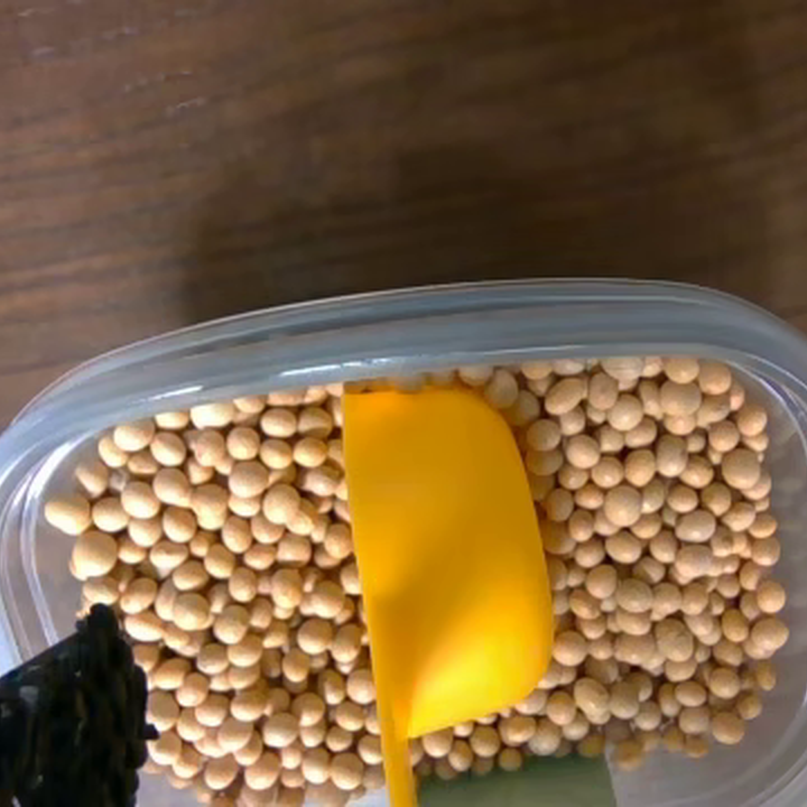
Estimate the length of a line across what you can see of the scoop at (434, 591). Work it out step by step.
True size: about 3.4 cm
Edge pixels: (364, 601), (546, 577)
Size in the image = sqrt((546 - 364)^2 + (601 - 577)^2) = 184 px
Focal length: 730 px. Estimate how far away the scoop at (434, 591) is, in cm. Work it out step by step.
Depth = focal length * true size / size in the image = 730 * 3.4 / 184 = 13.5 cm
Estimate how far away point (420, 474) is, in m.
0.129
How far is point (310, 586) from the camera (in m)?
0.141
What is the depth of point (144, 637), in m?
0.139
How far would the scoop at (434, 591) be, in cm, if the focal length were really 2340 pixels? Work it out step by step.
Depth = focal length * true size / size in the image = 2340 * 3.4 / 184 = 43.2 cm
